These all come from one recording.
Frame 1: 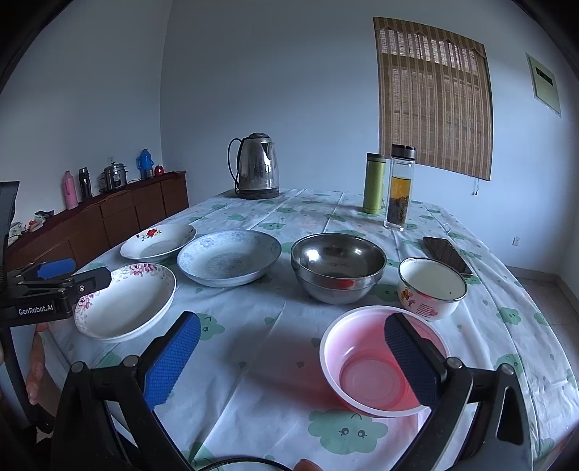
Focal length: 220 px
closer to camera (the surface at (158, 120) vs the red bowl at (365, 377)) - the red bowl at (365, 377)
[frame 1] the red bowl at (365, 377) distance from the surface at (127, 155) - 2829 mm
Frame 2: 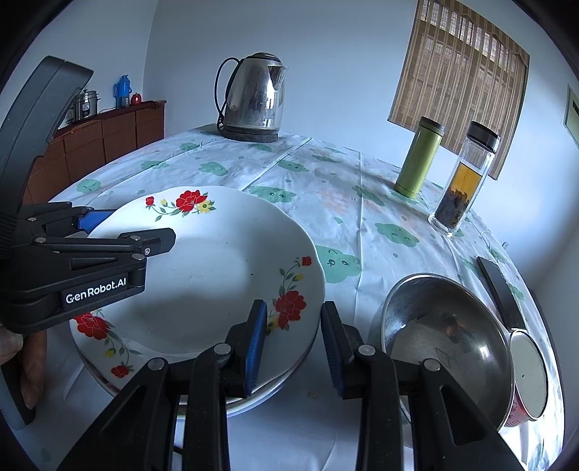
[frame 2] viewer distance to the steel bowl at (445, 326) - 132 mm
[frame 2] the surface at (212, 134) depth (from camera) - 514 mm
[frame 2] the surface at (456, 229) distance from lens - 334 mm
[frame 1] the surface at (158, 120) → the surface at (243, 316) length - 3025 mm
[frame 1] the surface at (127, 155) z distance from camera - 1857 mm
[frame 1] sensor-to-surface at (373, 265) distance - 286 mm
